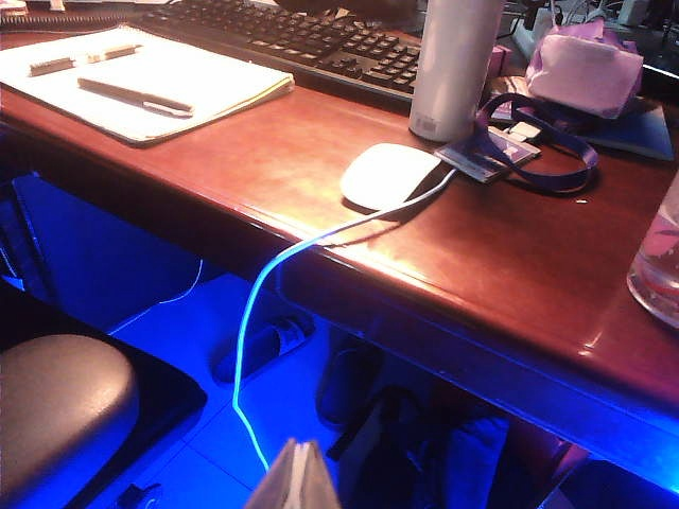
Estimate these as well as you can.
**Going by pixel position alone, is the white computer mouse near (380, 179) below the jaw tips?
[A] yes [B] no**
B

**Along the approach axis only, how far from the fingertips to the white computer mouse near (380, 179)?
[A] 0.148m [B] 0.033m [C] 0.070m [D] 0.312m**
D

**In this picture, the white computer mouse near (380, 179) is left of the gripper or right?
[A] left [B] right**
B

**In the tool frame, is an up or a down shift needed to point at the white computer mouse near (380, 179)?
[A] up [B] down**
B

